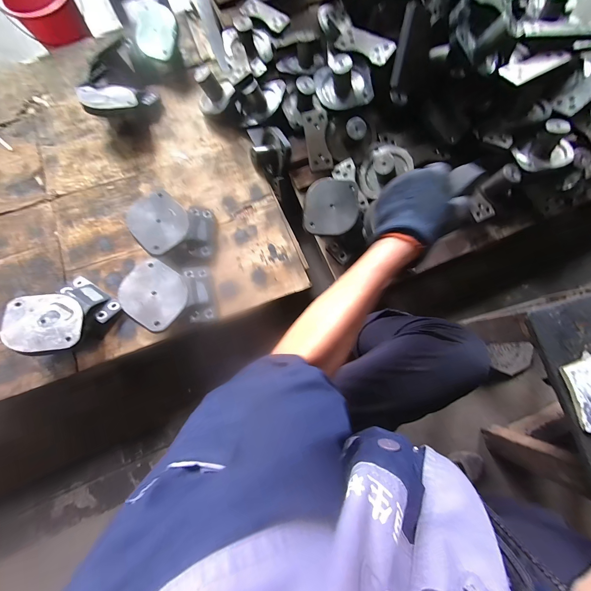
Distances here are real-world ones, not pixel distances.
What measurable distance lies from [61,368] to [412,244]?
79.2 cm

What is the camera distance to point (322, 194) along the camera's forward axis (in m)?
0.660

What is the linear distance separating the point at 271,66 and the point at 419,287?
85.9cm

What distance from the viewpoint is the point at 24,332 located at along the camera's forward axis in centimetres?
55.3

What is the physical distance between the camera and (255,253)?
73.9 centimetres

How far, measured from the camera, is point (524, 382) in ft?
2.593

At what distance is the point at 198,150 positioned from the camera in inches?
31.53

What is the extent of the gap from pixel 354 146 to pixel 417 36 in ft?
0.850

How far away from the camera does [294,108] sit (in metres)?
0.797

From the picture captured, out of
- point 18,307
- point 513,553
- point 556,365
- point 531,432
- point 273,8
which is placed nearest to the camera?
point 513,553

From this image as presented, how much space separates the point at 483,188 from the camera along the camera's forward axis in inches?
29.83

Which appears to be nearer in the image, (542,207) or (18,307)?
(18,307)

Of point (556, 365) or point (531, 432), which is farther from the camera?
point (531, 432)

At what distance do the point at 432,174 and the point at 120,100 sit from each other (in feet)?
2.874

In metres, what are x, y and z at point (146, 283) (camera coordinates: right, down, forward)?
(-0.337, -0.026, 0.604)

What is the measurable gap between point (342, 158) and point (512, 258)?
24.33 inches

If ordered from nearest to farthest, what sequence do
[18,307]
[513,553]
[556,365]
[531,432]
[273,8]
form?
[513,553] → [556,365] → [18,307] → [531,432] → [273,8]

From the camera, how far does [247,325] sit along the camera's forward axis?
686mm

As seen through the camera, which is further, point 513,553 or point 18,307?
point 18,307

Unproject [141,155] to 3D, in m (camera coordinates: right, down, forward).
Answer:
(-0.457, -0.414, 0.787)

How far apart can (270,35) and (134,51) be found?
1.415 ft

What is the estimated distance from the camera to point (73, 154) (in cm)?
79.2

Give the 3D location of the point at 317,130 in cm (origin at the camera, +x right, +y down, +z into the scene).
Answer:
(5.8, -44.5, 71.7)
